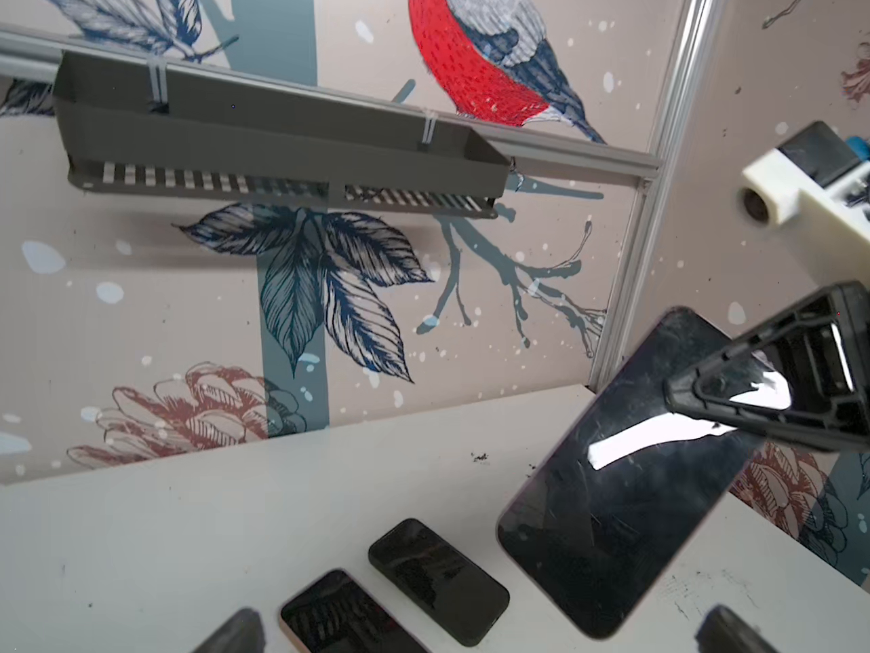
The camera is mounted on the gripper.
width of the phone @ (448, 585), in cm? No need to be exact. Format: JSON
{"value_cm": 7}
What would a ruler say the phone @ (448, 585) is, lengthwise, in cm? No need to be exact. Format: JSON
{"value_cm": 15}
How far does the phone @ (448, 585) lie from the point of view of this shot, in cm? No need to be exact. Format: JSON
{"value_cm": 47}
